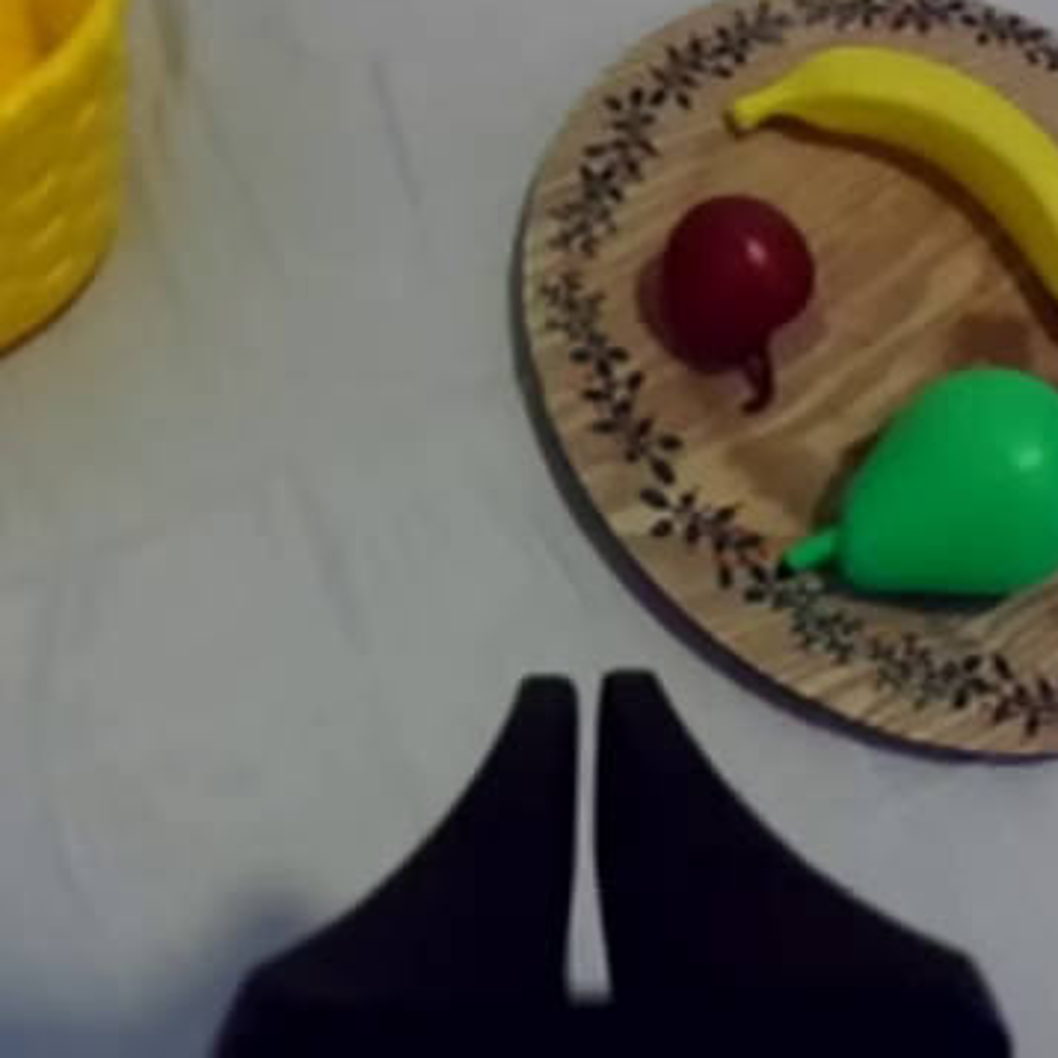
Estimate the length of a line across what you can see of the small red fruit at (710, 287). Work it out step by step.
Real span ≈ 4.7 cm
Opposite edges: (656, 265), (790, 319)
Apparent span = √((790 − 656)² + (319 − 265)²) = 144 px
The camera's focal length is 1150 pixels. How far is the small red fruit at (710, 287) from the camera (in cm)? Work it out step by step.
Distance = focal length × real span ÷ apparent span = 1150 × 4.7 ÷ 144 = 37.5 cm
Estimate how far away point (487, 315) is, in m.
0.391
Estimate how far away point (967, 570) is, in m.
0.327
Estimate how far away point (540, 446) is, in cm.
37.2
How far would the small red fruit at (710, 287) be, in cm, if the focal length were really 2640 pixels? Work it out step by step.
Distance = focal length × real span ÷ apparent span = 2640 × 4.7 ÷ 144 = 86.2 cm
